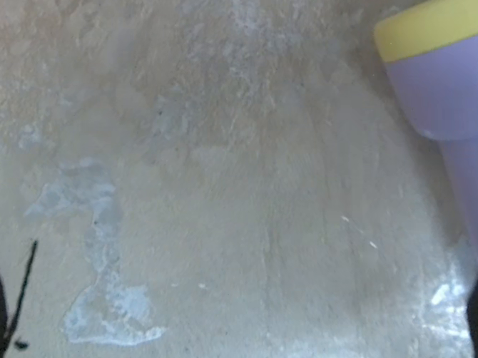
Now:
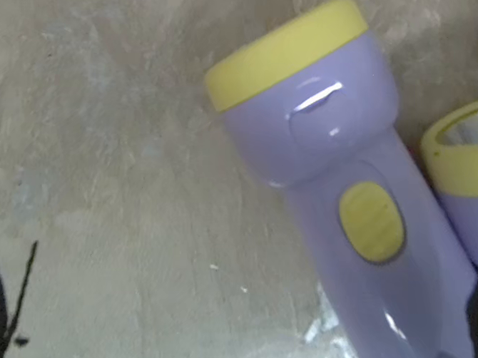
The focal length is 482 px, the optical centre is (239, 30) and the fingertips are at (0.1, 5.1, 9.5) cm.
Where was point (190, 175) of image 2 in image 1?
[328, 126]
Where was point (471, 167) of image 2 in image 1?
out of view
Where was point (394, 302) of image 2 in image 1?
out of view
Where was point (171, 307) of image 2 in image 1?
[299, 252]
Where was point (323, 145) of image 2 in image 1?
out of view
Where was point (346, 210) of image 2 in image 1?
out of view
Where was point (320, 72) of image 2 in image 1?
out of view
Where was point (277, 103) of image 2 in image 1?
[468, 55]
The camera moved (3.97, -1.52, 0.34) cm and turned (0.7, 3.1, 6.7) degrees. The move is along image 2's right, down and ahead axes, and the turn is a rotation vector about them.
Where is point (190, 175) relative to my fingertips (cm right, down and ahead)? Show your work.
In image 1: (328, 126)
Lens distortion: small
Without the rotation = (328, 126) rotated by (-0.7, -3.1, -6.7) degrees = (312, 122)
Shift in x = 312 - 190 = 122 px
Pixels from centre = 312 - 239 = 73 px
Depth = (focal length × move right - pixels from centre × move ahead) / shift = (482 × 3.97 - 73 × 0.34) / 122 = (1913.54 - 24.82) / 122 = 1888.72 / 122 = 15.5 cm
Right of the camera ≈ -1.6 cm
Down from the camera ≈ 4.3 cm
Offset = (right, down, depth) - fingertips = (-1.6, 4.3, 15.5) - (0.1, 5.1, 9.5) = (-1.7, -0.8, 6.0) cm
Between the fingers? no
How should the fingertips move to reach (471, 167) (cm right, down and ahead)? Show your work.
In image 1: out of view, so can't triangulate
Depth by eye ≈ 11.3 cm
Right of the camera ≈ 5.5 cm
Down from the camera ≈ 3.0 cm
Offset = (right, down, depth) - fingertips = (5.5, 3.0, 11.3) - (0.1, 5.1, 9.5) = (5.4, -2.1, 1.8) cm
Between the fingers? no
